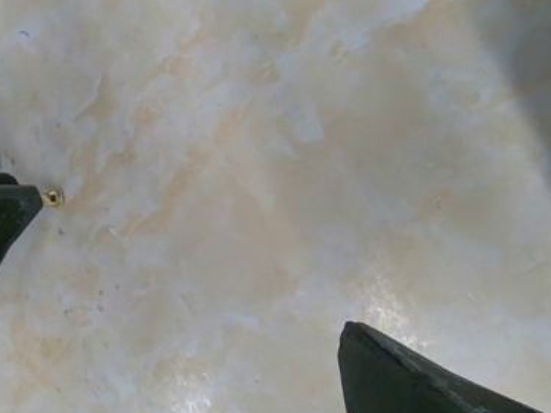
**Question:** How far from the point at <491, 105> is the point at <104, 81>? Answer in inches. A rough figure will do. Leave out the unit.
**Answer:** 7

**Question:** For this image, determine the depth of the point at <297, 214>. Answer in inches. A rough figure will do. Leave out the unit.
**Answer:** 11

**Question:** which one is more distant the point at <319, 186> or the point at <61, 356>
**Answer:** point at <61, 356>

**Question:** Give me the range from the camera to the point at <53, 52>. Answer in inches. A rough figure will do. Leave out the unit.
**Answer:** 12

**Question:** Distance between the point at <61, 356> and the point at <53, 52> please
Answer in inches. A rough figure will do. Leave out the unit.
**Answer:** 6

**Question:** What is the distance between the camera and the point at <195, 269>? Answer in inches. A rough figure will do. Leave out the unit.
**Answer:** 11

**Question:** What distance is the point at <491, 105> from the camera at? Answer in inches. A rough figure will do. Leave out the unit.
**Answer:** 10

